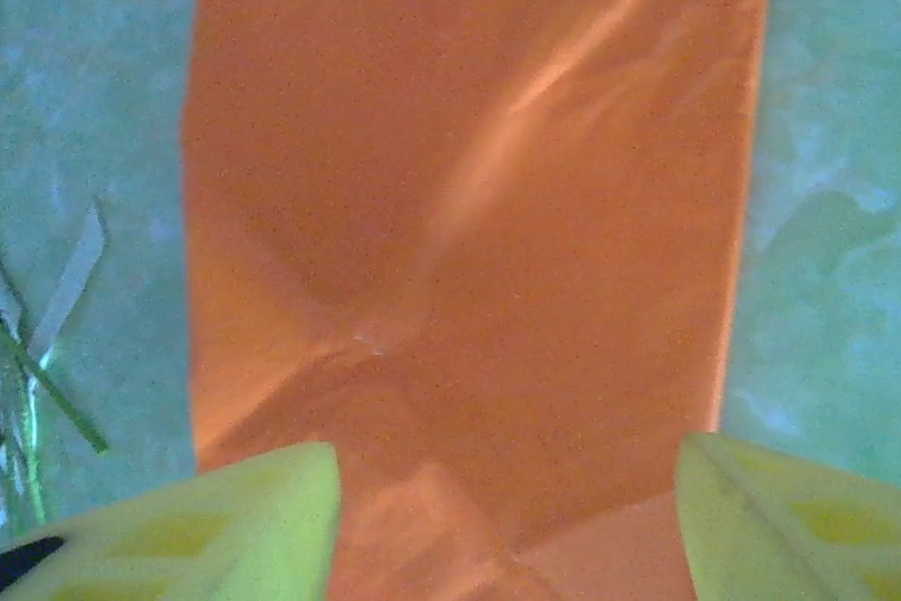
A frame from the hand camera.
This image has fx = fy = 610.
Tell me the sideways offset of the ribbon located at column 73, row 267 relative to the end effector.
[a] 28.5 centimetres left
[b] 28.5 centimetres right
Answer: [a] 28.5 centimetres left
What's the remaining forward stroke to the ribbon located at column 73, row 267?
[a] 16.1 centimetres
[b] 28.2 centimetres
Answer: [b] 28.2 centimetres
